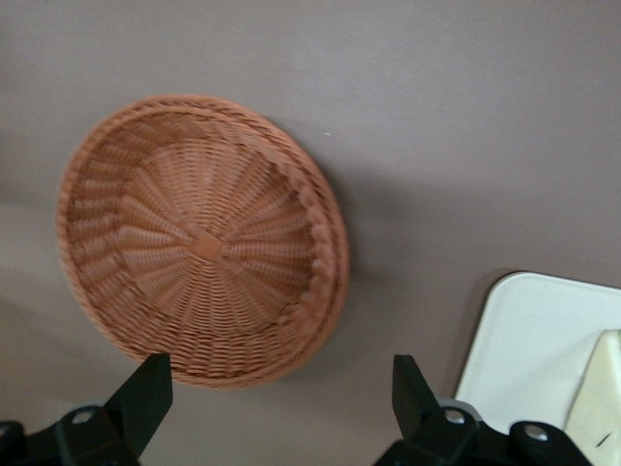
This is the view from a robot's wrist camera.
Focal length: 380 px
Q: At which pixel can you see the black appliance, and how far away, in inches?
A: I don't see any black appliance in this image.
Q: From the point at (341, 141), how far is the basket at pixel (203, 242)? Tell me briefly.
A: roughly 7.0 in
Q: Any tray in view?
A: yes
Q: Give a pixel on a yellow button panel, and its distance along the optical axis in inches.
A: I can't see the yellow button panel here.
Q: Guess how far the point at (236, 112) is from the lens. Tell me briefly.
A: Its depth is about 12.2 in.
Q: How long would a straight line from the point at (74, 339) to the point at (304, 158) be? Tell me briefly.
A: Roughly 15.5 in in a straight line.
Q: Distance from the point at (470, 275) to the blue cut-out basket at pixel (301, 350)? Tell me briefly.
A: The camera can't see the blue cut-out basket from here.
